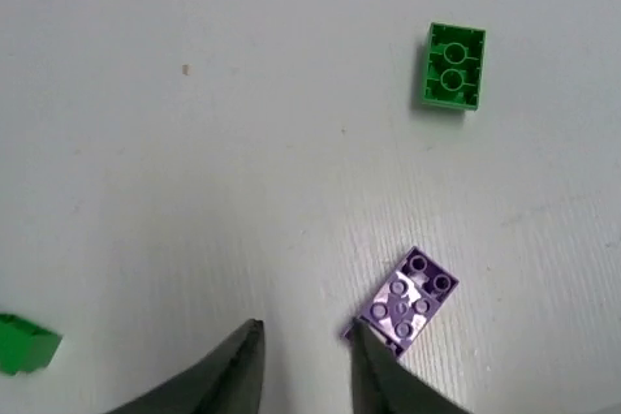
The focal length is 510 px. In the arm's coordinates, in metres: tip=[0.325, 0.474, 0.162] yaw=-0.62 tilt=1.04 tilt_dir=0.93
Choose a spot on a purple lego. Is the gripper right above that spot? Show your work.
Purple lego: at (415, 289)
Where the gripper would land: (306, 342)
Offset right in the picture ≈ 0.058 m
Offset up in the picture ≈ 0.029 m
Picture right, in the arm's axes = (cos(yaw), sin(yaw)) = (cos(-0.62), sin(-0.62)) = (0.814, -0.581)
Picture up, in the arm's axes = (-sin(yaw), cos(yaw)) = (0.581, 0.814)
Move = offset right × picture right + offset up × picture up = 0.058 × (0.814, -0.581) + 0.029 × (0.581, 0.814) = (0.064, -0.010) m
Goal = tip + move = (0.325, 0.474) + (0.064, -0.010) = (0.389, 0.464) m
Distance to move = √(0.064² + (-0.010)²) = 0.065 m
Lined up (within 0.02 m)? 0.065 ≥ 0.02, so no
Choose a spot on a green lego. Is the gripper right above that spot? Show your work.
Green lego: at (451, 83)
Where the gripper would land: (306, 342)
Offset right in the picture ≈ 0.081 m
Offset up in the picture ≈ 0.149 m
Picture right, in the arm's axes = (cos(yaw), sin(yaw)) = (cos(-0.62), sin(-0.62)) = (0.814, -0.581)
Picture up, in the arm's axes = (-sin(yaw), cos(yaw)) = (0.581, 0.814)
Move = offset right × picture right + offset up × picture up = 0.081 × (0.814, -0.581) + 0.149 × (0.581, 0.814) = (0.153, 0.074) m
Goal = tip + move = (0.325, 0.474) + (0.153, 0.074) = (0.478, 0.548) m
Distance to move = √(0.153² + 0.074²) = 0.170 m
Lined up (within 0.02 m)? 0.170 ≥ 0.02, so no
